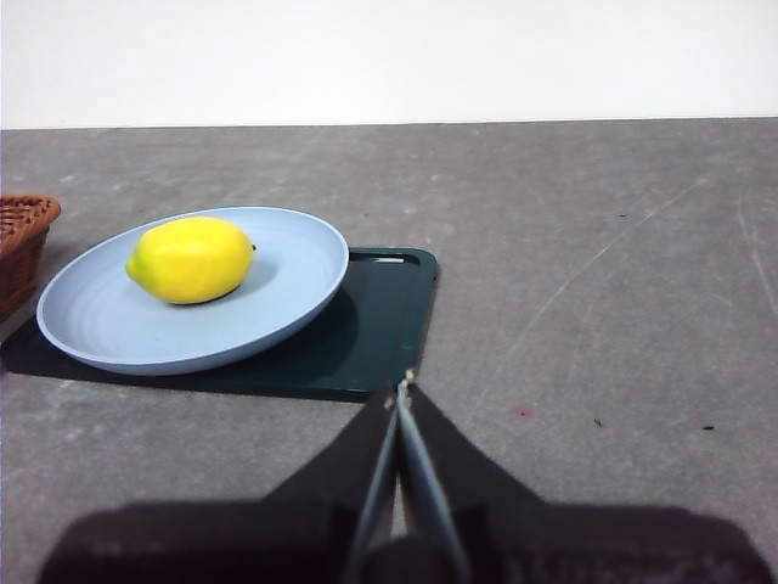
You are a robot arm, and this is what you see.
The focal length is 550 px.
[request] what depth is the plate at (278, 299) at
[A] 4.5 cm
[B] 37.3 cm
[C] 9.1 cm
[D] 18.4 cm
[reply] B
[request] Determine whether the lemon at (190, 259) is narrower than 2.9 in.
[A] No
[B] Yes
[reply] B
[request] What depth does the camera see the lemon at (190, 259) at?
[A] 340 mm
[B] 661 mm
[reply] A
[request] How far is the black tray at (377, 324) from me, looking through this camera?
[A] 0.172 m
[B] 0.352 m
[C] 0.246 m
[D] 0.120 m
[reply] B
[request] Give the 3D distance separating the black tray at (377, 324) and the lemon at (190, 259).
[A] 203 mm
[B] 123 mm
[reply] B
